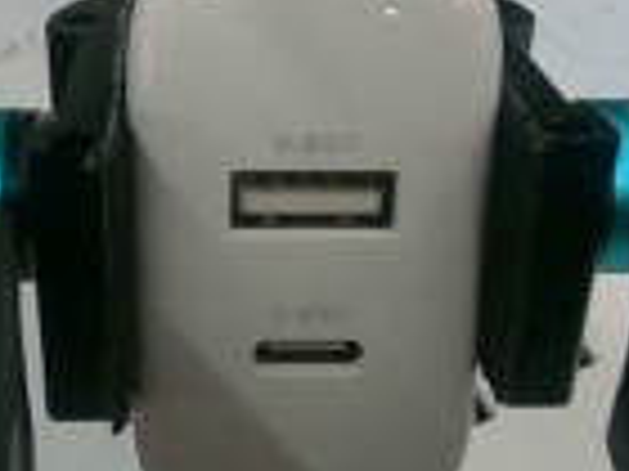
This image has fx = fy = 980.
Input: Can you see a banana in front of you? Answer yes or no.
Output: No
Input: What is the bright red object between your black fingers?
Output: It's white or light grey, not red.
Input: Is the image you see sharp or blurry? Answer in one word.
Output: Blurry
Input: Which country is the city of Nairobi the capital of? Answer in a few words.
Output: Kenya
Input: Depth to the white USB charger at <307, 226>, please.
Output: 0.095 metres
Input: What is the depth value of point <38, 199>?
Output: 0.083 metres
